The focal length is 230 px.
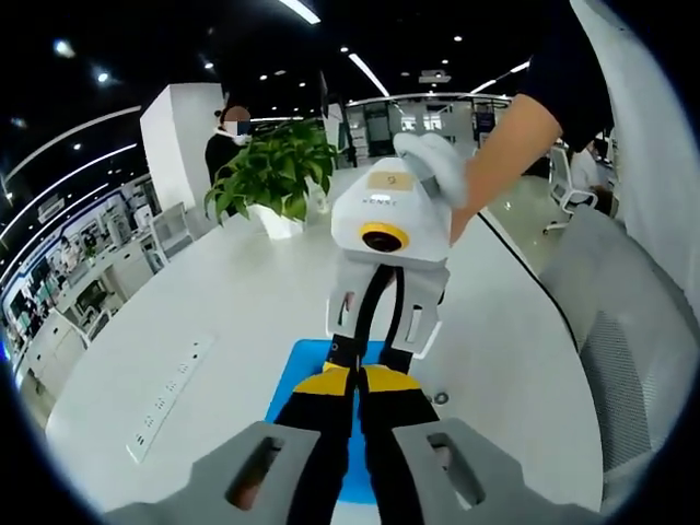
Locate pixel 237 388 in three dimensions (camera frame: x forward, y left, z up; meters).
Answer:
(0.252, 0.159, -0.171)

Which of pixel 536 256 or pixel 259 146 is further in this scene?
pixel 536 256

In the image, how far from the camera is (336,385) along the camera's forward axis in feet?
0.296

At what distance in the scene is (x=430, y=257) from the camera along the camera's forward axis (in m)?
0.138

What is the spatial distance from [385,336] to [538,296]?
0.264m

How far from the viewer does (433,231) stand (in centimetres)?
12.1

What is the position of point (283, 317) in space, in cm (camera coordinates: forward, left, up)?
(37.1, 11.9, -9.1)

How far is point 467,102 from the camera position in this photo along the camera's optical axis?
4353 millimetres

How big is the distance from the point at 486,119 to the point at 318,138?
6.172 meters

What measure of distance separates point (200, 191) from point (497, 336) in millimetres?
3250

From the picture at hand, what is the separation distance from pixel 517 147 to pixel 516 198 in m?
3.684

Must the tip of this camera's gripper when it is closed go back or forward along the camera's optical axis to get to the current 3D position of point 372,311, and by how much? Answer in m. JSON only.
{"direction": "forward", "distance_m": 0.055}

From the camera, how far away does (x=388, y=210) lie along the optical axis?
0.371 ft

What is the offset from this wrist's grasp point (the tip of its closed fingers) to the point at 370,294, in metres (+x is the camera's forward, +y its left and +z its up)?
(0.054, -0.008, 0.035)

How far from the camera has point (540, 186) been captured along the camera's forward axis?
3.286 meters

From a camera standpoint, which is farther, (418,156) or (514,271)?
(514,271)

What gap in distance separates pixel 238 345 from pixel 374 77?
5.654 metres

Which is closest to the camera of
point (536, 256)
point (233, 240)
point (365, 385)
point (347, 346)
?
point (365, 385)

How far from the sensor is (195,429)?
7.45 inches

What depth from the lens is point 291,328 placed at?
0.346 metres

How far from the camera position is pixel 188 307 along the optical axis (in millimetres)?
437

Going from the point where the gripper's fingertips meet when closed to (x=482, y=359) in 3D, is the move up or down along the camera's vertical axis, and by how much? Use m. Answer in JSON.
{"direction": "down", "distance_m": 0.059}

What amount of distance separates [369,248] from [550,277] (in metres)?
0.384

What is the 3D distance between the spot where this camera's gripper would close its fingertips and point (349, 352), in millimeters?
40

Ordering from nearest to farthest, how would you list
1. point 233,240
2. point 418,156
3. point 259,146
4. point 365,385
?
point 365,385, point 418,156, point 259,146, point 233,240

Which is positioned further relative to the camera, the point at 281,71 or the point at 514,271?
the point at 281,71

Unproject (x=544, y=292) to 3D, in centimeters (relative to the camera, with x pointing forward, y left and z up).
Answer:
(29.1, -32.0, -4.9)
